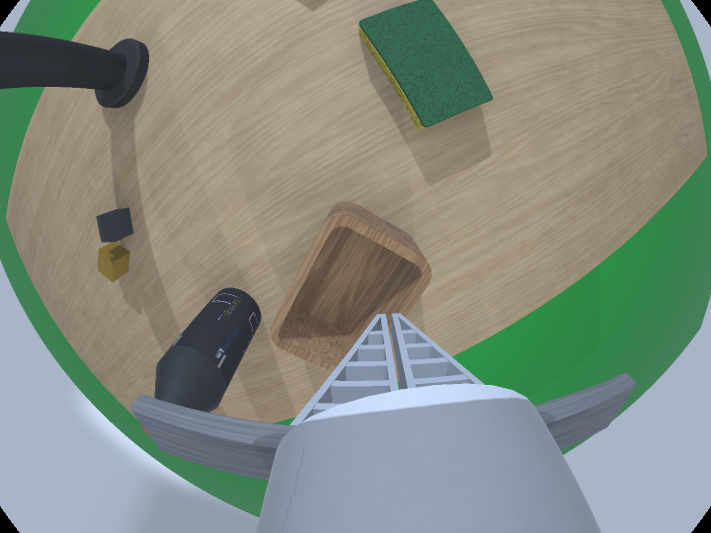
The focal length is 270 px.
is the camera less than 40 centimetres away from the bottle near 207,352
Yep.
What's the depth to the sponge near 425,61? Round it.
17 centimetres, roughly.
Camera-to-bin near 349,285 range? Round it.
Maybe 28 centimetres.
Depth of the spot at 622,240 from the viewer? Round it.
25 centimetres from the camera.
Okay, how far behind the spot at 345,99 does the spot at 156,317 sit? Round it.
By about 10 centimetres.
